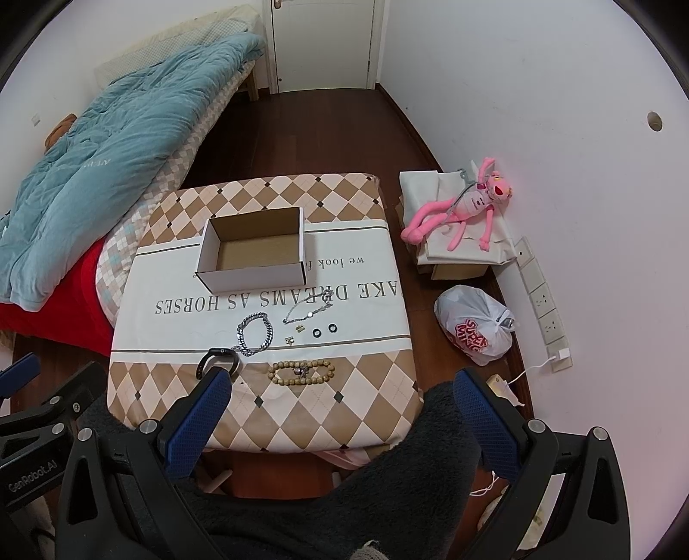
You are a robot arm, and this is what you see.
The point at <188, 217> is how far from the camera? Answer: 51.8 centimetres, roughly.
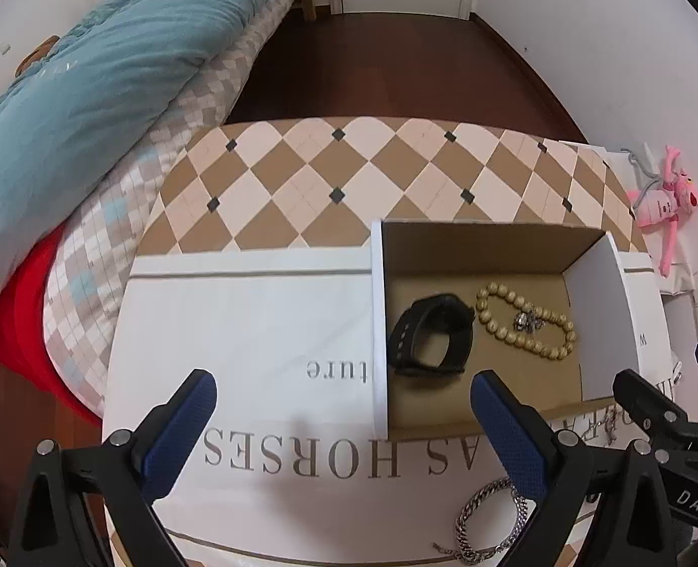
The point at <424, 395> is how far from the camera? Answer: 19.7 centimetres, roughly.
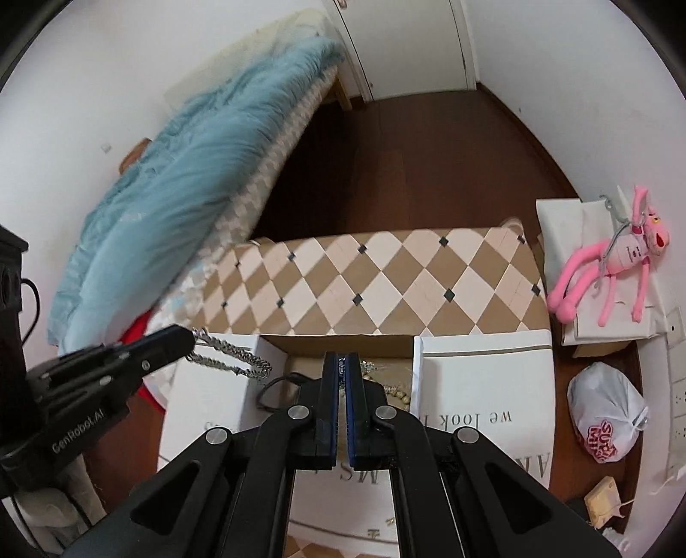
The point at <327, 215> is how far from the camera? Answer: 112.7 centimetres, roughly.
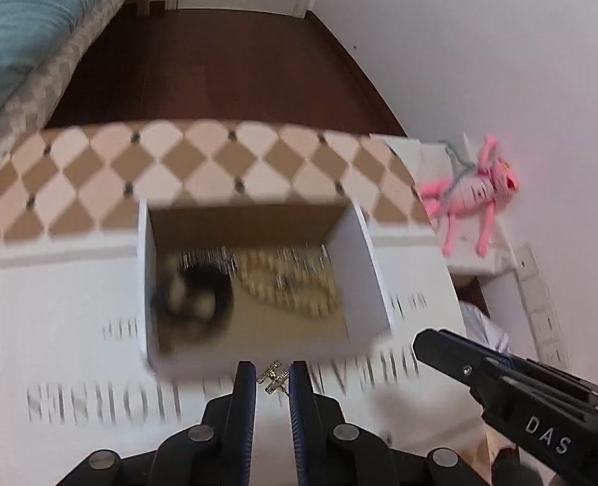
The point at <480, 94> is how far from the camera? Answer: 81.2 centimetres, roughly.
